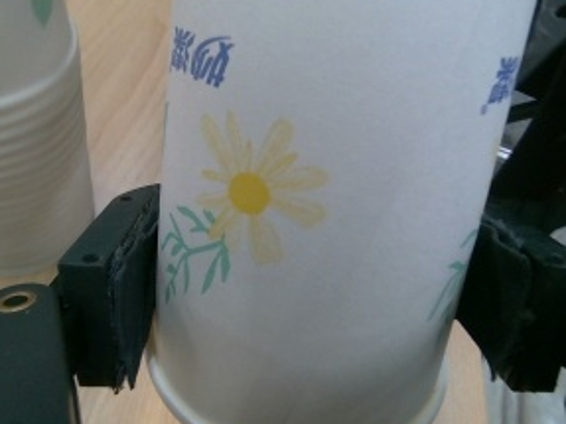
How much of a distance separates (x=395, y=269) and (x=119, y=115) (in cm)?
23.7

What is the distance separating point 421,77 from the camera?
0.054 metres

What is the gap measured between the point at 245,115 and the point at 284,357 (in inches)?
1.57

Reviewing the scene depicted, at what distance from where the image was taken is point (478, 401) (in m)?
0.222

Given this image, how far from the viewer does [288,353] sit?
71mm

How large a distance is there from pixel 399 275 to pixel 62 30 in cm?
12.5

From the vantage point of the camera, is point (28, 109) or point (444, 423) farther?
point (444, 423)

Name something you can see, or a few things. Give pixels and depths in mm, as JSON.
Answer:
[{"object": "white paper cup", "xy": [330, 210], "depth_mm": 62}]

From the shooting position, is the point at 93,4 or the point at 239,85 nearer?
the point at 239,85

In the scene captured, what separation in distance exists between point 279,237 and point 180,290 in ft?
0.079

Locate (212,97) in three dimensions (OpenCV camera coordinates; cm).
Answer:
(-1.0, -1.7, 6.2)

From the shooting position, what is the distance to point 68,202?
177 millimetres

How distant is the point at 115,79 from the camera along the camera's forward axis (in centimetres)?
27.6

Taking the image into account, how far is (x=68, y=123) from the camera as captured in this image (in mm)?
148

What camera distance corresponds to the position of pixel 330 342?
7.0 centimetres

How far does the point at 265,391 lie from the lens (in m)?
0.074

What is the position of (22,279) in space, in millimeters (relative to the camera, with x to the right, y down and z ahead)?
(-120, 31, 189)

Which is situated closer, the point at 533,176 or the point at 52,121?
the point at 52,121
